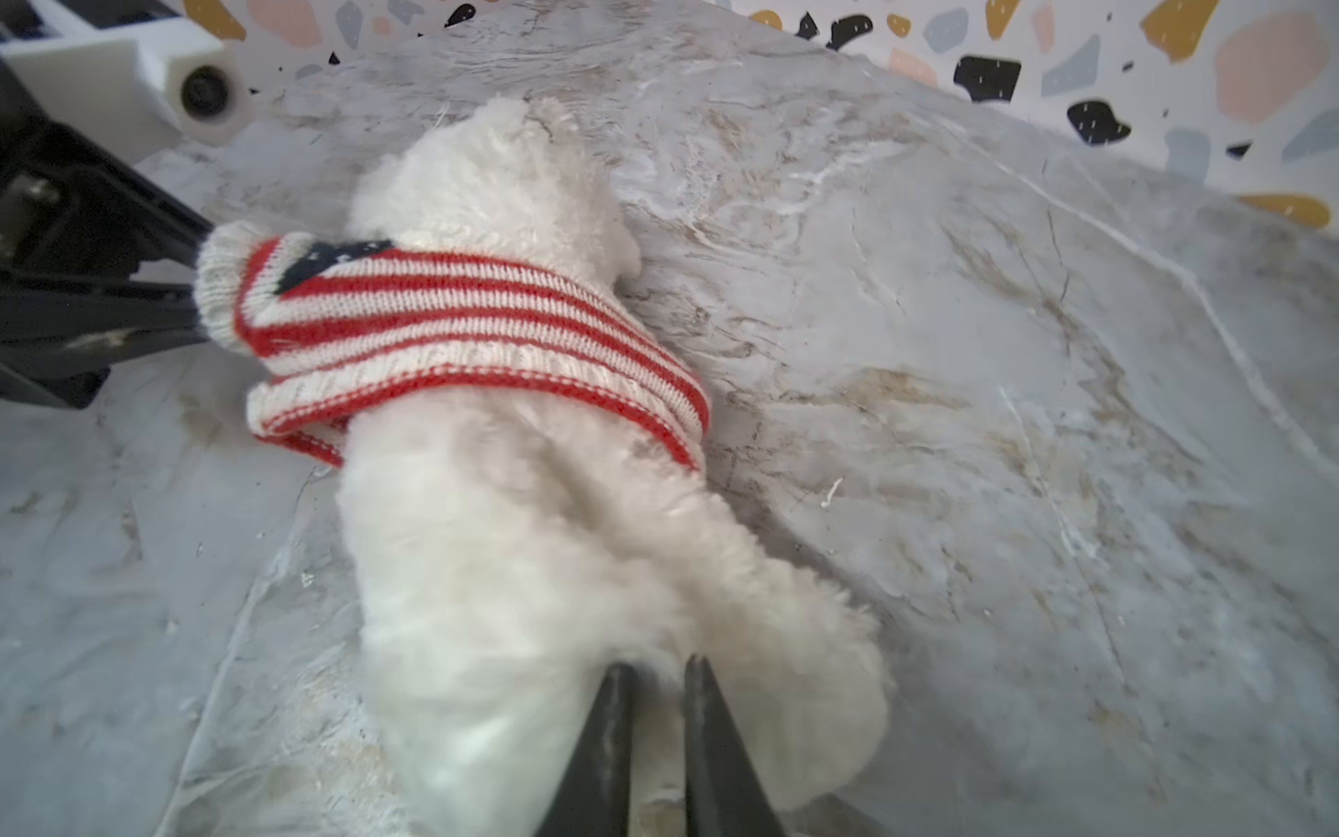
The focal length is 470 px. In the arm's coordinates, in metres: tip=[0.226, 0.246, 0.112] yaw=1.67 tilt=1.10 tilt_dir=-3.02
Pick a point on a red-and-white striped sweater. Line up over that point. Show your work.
Red-and-white striped sweater: pixel (365, 323)
Spot straight below the gripper: (653, 681)
Gap right in the image ≈ -0.086 m
Gap up in the image ≈ 0.089 m
Image right, in the arm's axes = (cos(yaw), sin(yaw)) = (cos(1.67), sin(1.67)) = (-0.099, 0.995)
Image up, in the arm's axes = (-sin(yaw), cos(yaw)) = (-0.995, -0.099)
Move = gap right × image right + gap up × image up = -0.086 × (-0.099, 0.995) + 0.089 × (-0.995, -0.099) = (-0.080, -0.094) m
Target = tip + move = (0.226, 0.246) + (-0.080, -0.094) = (0.146, 0.152) m
Distance to move = √((-0.080)² + (-0.094)²) = 0.123 m
Lined up already (within 0.02 m)? 0.123 ≥ 0.02, so no
